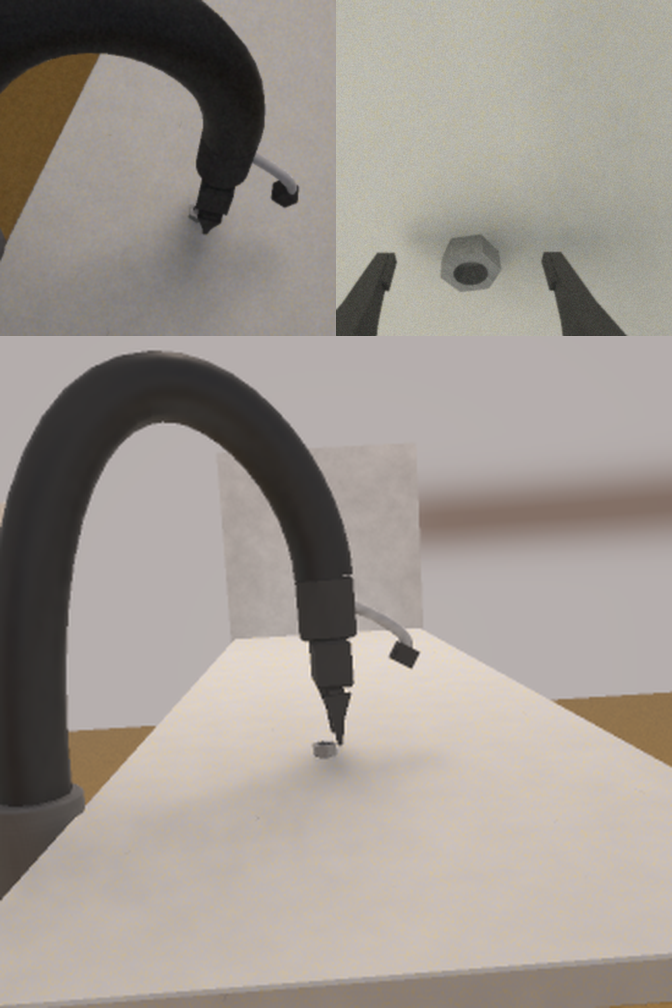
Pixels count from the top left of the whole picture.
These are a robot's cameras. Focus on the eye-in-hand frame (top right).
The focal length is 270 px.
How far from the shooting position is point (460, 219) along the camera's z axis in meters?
0.120

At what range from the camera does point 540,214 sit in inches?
4.91

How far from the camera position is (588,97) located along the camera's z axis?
104 mm

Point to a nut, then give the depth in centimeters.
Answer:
(474, 273), 12.8 centimeters

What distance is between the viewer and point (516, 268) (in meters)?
0.138

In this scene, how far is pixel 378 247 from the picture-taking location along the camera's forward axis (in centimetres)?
12.1

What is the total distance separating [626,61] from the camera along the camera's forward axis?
9.9 cm

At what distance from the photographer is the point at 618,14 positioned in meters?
0.090

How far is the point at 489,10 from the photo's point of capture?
0.085m
